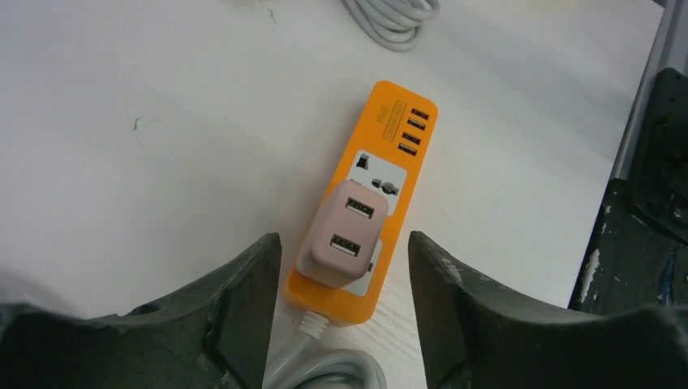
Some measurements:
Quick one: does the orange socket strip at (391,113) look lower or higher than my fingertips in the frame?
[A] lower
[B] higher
B
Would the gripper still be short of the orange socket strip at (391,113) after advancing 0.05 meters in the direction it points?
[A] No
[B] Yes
B
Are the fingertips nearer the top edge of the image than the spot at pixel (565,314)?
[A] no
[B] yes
B
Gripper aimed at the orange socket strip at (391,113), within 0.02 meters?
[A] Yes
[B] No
B
